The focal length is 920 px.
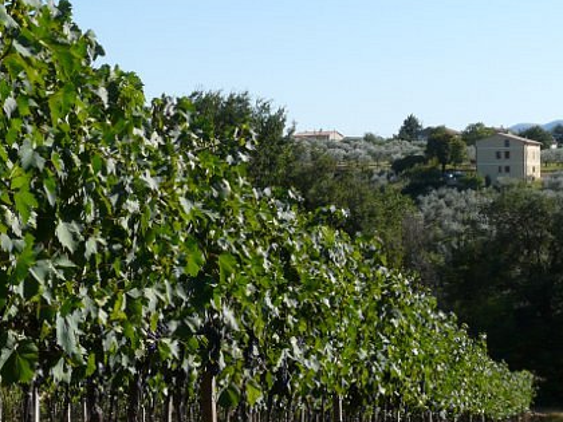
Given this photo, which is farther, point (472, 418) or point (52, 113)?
point (472, 418)

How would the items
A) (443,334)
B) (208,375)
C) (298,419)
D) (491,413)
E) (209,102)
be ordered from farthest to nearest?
(209,102)
(491,413)
(298,419)
(443,334)
(208,375)

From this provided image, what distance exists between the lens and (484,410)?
3498cm

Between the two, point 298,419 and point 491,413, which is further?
point 491,413

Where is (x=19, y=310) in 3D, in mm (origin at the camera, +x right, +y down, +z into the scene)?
(-2162, 819, 7568)

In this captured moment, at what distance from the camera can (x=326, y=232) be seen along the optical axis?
15.1m

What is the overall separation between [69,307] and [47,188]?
77cm

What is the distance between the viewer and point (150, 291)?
305 inches

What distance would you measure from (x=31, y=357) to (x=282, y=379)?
8.85m

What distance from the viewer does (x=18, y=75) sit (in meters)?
5.07

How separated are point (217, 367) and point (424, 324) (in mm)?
13700

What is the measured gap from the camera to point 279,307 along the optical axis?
1275 cm

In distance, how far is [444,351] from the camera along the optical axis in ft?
85.0

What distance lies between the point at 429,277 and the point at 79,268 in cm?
7195

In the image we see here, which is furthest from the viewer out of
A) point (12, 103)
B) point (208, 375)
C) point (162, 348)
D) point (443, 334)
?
point (443, 334)

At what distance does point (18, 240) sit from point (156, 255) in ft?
9.17

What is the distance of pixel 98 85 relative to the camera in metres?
7.80

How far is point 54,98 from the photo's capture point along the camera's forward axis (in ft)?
18.8

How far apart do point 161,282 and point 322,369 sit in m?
6.33

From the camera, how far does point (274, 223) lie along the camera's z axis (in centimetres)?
1239

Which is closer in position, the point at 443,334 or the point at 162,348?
the point at 162,348

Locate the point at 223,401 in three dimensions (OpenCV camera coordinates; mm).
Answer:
(-596, 1943, 9379)

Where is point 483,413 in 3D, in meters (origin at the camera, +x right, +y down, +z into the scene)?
(7.80, 7.83, 35.64)
